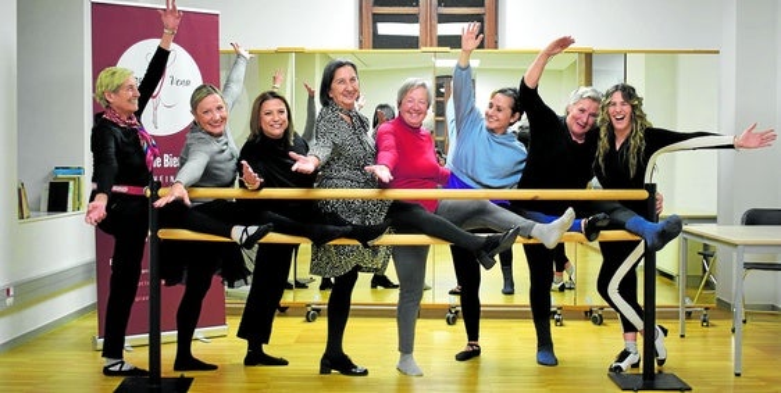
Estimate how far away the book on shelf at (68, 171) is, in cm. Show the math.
Edge pixels: (52, 171), (84, 171)
Actual span ≈ 23.1 cm
Apparent span = 84 - 52 = 32 px
Focal length ≈ 850 px
Depth = focal length × actual span / apparent span = 850 × 23.1 / 32 = 613.6 cm
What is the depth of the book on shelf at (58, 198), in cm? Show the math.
Edge pixels: (60, 180), (60, 213)
Actual span ≈ 23.0 cm
Apparent span = 213 - 180 = 33 px
Depth = focal length × actual span / apparent span = 850 × 23.0 / 33 = 592.4 cm
